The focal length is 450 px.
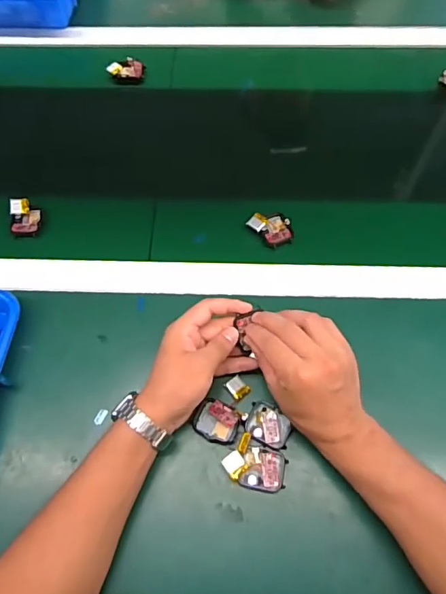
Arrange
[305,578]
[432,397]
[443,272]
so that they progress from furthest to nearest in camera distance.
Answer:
[443,272] > [432,397] > [305,578]

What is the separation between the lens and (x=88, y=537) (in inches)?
14.54

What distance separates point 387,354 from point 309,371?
155mm

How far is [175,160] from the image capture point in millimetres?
852

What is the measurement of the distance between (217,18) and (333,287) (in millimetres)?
561

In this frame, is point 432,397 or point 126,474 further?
point 432,397

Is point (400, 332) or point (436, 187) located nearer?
point (400, 332)

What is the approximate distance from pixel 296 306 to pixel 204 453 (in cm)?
18.6

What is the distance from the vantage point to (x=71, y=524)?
367 millimetres

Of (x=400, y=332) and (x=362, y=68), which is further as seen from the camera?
(x=362, y=68)

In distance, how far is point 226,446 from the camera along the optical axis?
0.442 meters

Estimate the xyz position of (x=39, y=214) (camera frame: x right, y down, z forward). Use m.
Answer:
(-0.230, -0.103, 0.564)

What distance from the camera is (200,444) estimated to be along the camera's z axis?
44.9cm

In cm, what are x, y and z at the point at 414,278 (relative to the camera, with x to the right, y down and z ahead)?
(22.5, -2.1, 53.2)

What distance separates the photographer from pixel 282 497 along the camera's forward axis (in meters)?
0.425

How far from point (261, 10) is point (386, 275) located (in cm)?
55.7

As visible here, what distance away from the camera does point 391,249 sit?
0.552 m

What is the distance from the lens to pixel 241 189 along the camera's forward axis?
3.284ft

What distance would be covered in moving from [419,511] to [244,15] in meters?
0.804

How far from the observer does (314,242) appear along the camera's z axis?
549 millimetres

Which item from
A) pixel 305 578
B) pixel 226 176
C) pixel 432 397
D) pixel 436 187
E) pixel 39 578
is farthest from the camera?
pixel 226 176

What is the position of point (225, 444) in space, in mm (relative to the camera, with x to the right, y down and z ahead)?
(2, 143, 440)

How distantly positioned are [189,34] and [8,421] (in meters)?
0.625
